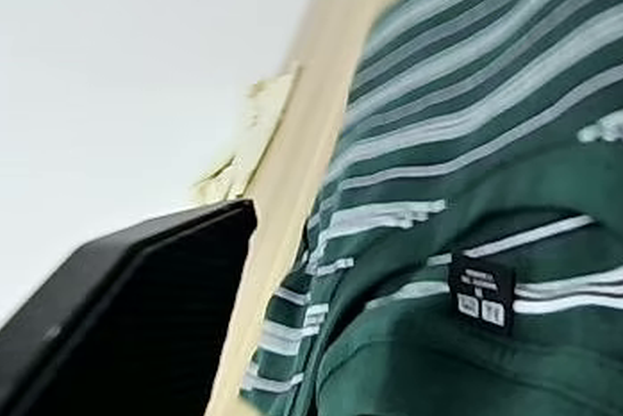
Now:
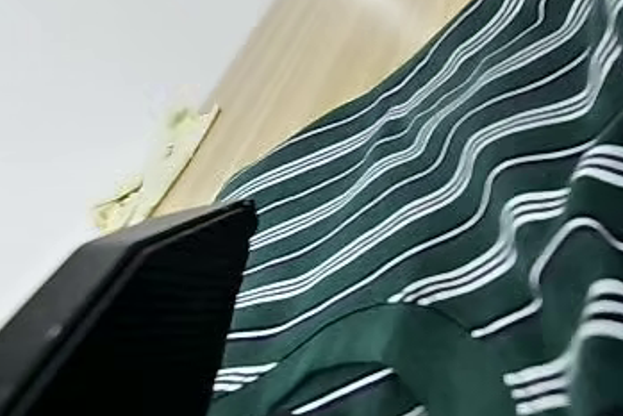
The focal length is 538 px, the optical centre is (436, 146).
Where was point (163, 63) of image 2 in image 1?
[245, 3]
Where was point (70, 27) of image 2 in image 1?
out of view
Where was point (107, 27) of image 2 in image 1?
out of view
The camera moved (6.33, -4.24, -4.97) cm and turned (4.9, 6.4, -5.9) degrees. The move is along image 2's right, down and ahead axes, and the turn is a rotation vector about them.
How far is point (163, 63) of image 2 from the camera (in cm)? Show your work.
Same point in image 1: (245, 3)
Lens distortion: small
Corrected for the turn = (245, 3) rotated by (-4.9, -6.4, 5.9) degrees = (193, 24)
Disparity in y = 24 - 63 = -39 px
Pixels from centre = 24 - 146 = -122 px
Depth = (focal length × move down - pixels from centre × move ahead) / disparity = (538 × (-4.24) - (-122) × (-4.97)) / (-39) = (-2281.12 - 606.34) / (-39) = -2887.46 / (-39) = 74.0 cm
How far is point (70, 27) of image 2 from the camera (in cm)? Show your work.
Same point in image 1: out of view, so can't triangulate
Depth ≈ 68.2 cm
